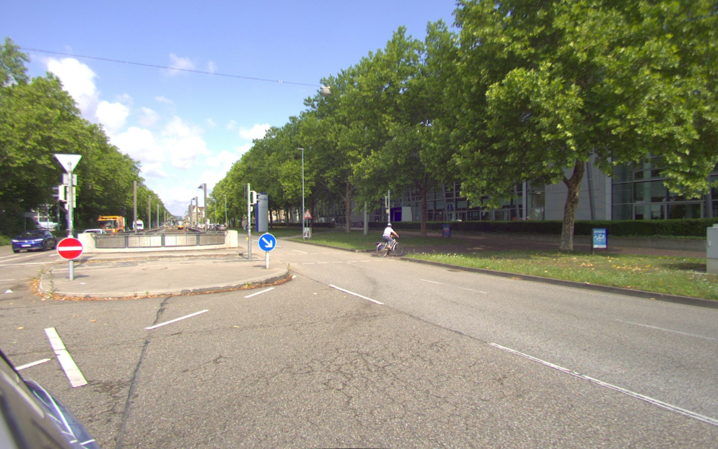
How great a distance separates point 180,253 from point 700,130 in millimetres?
21310

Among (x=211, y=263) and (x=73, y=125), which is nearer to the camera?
(x=211, y=263)

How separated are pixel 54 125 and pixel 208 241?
19435 millimetres

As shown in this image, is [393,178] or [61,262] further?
[393,178]

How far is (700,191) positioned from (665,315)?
37.9m

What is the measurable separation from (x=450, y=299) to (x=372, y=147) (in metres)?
19.7

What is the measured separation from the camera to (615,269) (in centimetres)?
1492

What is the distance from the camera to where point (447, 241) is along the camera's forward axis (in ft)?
109

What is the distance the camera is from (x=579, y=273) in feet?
46.0

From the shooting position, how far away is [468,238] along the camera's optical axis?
35.6 meters

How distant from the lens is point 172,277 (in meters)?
11.4

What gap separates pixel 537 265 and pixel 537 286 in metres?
5.33

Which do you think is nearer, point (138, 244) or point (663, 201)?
point (138, 244)

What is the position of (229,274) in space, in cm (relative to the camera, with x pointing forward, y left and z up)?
(1250, 417, -166)

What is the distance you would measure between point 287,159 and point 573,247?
1406 inches

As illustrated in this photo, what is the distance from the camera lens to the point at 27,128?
2733 centimetres

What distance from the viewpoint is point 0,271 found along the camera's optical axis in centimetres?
1418

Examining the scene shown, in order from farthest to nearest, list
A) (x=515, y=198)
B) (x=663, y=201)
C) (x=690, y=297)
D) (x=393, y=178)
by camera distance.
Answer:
(x=663, y=201), (x=393, y=178), (x=515, y=198), (x=690, y=297)

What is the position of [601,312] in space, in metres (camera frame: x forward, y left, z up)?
(8.37, -5.56, -1.95)

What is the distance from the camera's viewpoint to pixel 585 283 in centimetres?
1165

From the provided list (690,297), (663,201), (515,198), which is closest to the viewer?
(690,297)

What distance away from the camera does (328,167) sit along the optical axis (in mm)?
38853

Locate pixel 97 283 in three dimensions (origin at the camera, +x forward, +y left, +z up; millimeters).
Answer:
(10469, 7183, -1649)
